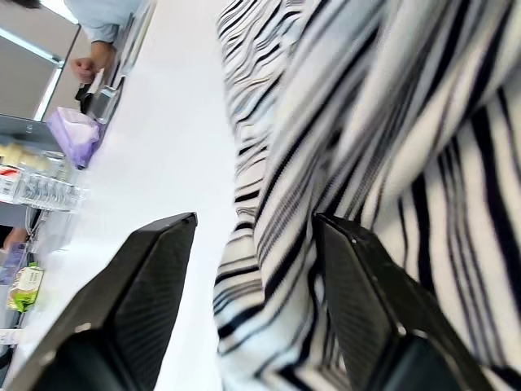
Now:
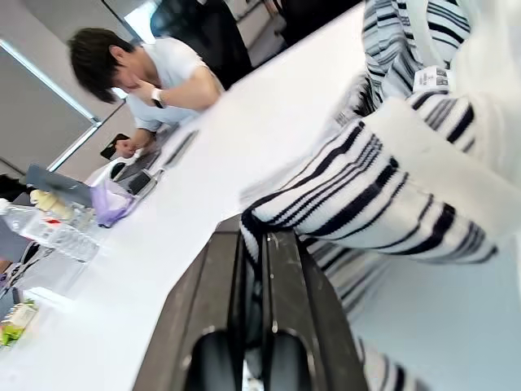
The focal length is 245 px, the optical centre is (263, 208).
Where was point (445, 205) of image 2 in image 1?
moved
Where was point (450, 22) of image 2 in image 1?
out of view
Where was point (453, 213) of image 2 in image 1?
moved
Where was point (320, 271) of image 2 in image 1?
on the gripper
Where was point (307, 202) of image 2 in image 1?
moved
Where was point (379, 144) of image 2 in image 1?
moved
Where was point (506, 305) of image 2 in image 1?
out of view
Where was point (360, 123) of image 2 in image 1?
moved
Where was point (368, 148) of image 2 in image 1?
moved
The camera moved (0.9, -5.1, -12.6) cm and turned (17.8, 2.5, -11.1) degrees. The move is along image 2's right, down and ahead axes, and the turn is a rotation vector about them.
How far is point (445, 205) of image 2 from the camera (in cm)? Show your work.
Match in image 1: it moved, so can't triangulate
Depth ≈ 7.3 cm
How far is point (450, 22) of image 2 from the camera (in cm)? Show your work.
Match in image 1: out of view, so can't triangulate
Depth ≈ 13.7 cm
